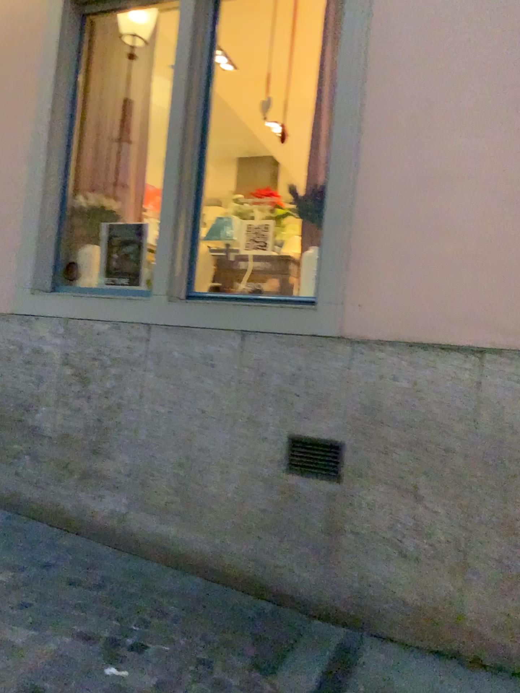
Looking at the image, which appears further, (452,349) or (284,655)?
(452,349)

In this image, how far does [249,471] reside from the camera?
307 cm

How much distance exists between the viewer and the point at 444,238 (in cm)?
282

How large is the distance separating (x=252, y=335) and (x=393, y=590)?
1452 millimetres

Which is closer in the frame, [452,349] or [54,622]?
[54,622]

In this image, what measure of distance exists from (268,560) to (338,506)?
48 cm

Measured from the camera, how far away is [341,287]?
299 centimetres

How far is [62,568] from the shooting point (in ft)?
9.65

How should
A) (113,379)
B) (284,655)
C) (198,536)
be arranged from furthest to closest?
1. (113,379)
2. (198,536)
3. (284,655)

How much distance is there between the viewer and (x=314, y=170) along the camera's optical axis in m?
3.76

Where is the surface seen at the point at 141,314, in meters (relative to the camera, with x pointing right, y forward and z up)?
(-0.71, 3.43, 0.15)

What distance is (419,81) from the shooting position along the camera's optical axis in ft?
9.55

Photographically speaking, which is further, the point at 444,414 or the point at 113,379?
the point at 113,379

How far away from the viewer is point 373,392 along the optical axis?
113 inches

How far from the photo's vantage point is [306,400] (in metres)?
2.99

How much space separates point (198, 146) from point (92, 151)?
1082 millimetres

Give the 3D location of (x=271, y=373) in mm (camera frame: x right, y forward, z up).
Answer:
(64, 3080, -186)

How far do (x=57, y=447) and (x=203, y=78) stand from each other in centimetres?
247

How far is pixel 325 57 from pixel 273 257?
4.45 feet

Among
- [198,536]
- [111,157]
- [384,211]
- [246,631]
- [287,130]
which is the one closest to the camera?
[246,631]

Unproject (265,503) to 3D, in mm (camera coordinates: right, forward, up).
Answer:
(34, 3018, -868)

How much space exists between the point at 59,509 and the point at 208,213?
221cm

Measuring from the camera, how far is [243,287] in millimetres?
3652
